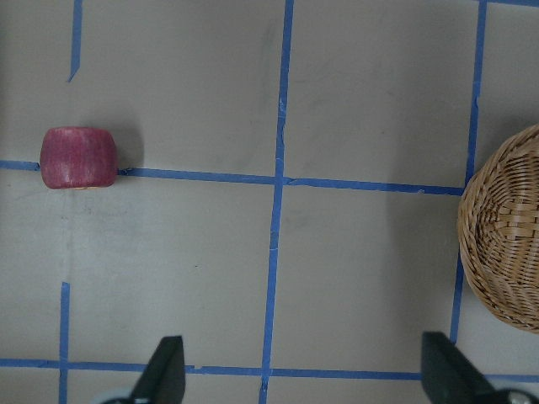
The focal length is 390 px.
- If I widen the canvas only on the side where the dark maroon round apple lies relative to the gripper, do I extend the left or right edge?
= left
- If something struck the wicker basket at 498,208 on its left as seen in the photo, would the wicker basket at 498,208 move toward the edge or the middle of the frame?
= the edge
